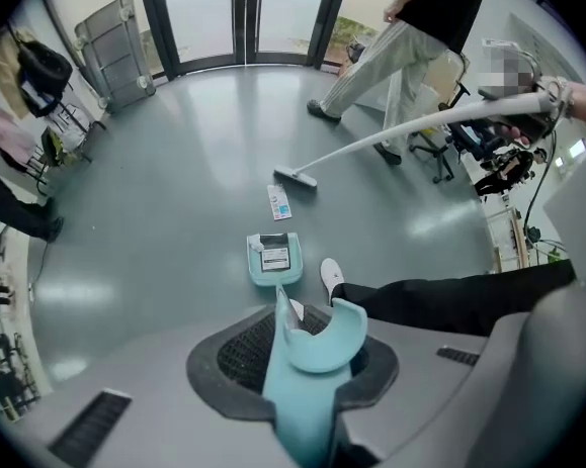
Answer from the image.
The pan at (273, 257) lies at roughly 0.742 meters from the camera.
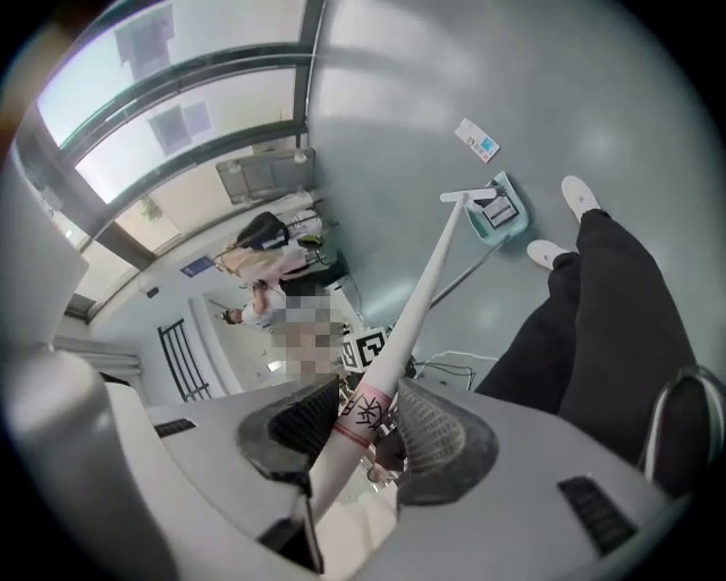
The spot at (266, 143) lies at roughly 1.632 meters from the camera.
